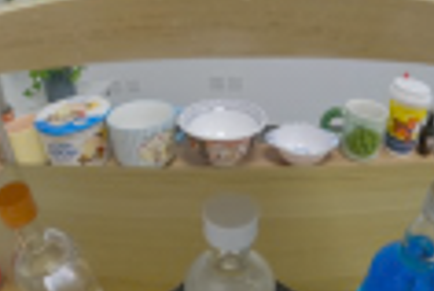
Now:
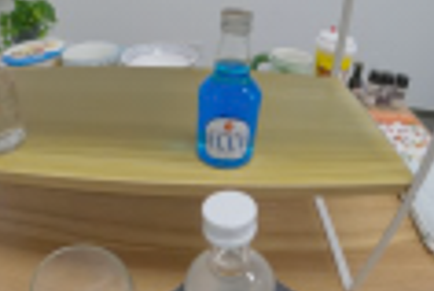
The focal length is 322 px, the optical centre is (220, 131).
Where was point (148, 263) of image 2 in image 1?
out of view
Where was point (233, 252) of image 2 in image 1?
moved
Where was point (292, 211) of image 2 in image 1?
out of view
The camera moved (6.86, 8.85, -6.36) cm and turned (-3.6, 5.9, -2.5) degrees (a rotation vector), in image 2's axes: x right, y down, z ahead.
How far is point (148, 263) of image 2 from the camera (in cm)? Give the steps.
Match in image 1: out of view, so can't triangulate
Depth by eye ≈ 31.8 cm
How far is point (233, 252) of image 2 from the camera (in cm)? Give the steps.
Match in image 1: it moved, so can't triangulate
Depth by eye ≈ 10.0 cm
